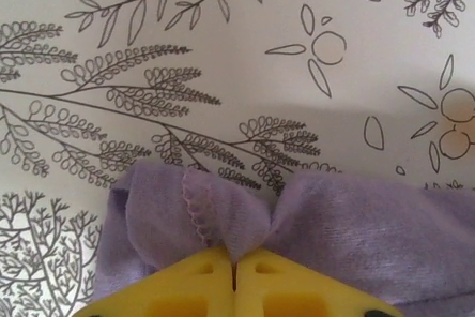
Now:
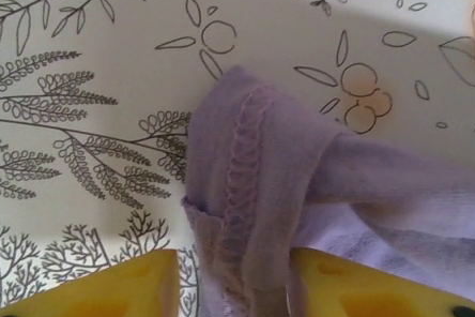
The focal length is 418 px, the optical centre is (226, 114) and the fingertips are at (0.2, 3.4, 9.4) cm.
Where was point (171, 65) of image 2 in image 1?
[278, 71]
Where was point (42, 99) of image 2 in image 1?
[146, 91]
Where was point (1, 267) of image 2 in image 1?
[84, 255]
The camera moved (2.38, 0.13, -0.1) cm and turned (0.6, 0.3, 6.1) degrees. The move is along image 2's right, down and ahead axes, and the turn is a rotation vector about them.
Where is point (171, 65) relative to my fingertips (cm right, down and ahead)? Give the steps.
In image 1: (278, 71)
Lens distortion: small
Without the rotation = (278, 71) rotated by (-0.6, -0.3, -6.1) degrees = (271, 70)
Parallax in x = 271 - 171 = 100 px
Pixels from centre = 271 - 226 = 45 px
Depth = (focal length × move right - pixels from centre × move ahead) / parallax = (418 × 2.38 - 45 × (-0.1)) / 100 = (994.84 - (-4.5)) / 100 = 999.34 / 100 = 10.0 cm
Right of the camera = (x - centre x) × depth / focal length = (171 - 226) × 10.0 / 418 = -1.3 cm
Down from the camera = (y - centre y) × depth / focal length = (65 - 114) × 10.0 / 418 = -1.2 cm
From the fingertips = (right, down, depth) - fingertips = (-1.3, -1.2, 10.0) - (0.2, 3.4, 9.4) = (-1.5, -4.6, 0.6) cm
Between the fingers? no
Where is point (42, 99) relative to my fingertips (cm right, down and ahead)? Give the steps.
In image 1: (146, 91)
Lens distortion: small
Without the rotation = (146, 91) rotated by (-0.6, -0.3, -6.1) degrees = (142, 104)
Parallax in x = 142 - 42 = 100 px
Pixels from centre = 142 - 226 = -84 px
Depth = (focal length × move right - pixels from centre × move ahead) / parallax = (418 × 2.38 - (-84) × (-0.1)) / 100 = (994.84 - 8.4) / 100 = 986.44 / 100 = 9.9 cm
Right of the camera = (x - centre x) × depth / focal length = (42 - 226) × 9.9 / 418 = -4.4 cm
Down from the camera = (y - centre y) × depth / focal length = (99 - 114) × 9.9 / 418 = -0.4 cm
From the fingertips = (right, down, depth) - fingertips = (-4.4, -0.4, 9.9) - (0.2, 3.4, 9.4) = (-4.6, -3.8, 0.5) cm
Between the fingers? no
